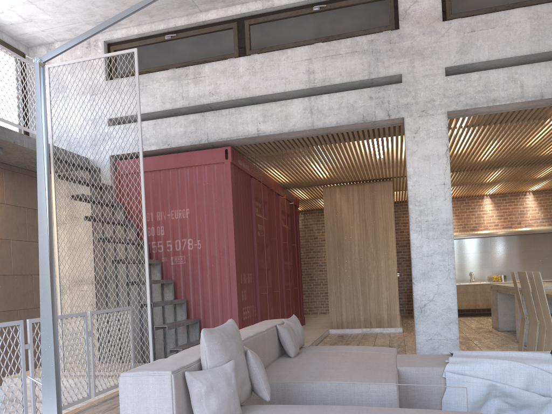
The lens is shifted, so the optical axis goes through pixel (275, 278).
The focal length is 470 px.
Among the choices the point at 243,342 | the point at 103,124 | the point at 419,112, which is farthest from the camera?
the point at 103,124

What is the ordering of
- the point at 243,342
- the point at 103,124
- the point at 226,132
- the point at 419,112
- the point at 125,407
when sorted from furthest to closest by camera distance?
the point at 103,124, the point at 226,132, the point at 419,112, the point at 243,342, the point at 125,407

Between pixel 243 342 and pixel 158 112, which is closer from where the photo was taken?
pixel 243 342

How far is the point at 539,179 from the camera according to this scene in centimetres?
1102

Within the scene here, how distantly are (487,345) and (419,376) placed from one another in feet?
13.9

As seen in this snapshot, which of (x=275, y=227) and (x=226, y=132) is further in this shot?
(x=275, y=227)

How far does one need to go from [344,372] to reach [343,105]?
12.8ft

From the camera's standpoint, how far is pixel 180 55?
6.97 m

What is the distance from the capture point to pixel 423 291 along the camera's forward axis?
6058 mm

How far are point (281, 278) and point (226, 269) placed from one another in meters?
2.85

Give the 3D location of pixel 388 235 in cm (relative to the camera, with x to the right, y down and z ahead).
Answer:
(238, -89, 995)

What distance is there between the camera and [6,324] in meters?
4.04

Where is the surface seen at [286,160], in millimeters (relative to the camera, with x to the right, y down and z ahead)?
(180, -2024, 8117)

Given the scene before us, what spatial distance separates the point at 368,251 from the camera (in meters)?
10.1

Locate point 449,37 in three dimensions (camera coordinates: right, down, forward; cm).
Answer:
(218, -303, 595)

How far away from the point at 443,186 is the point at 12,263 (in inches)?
236

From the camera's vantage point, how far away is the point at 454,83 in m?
5.93

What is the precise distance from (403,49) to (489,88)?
3.89 ft

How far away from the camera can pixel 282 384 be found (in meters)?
3.71

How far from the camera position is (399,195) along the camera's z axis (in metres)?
12.4

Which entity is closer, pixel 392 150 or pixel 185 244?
pixel 185 244

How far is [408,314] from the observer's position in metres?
13.7

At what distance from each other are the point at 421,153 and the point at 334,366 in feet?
10.9
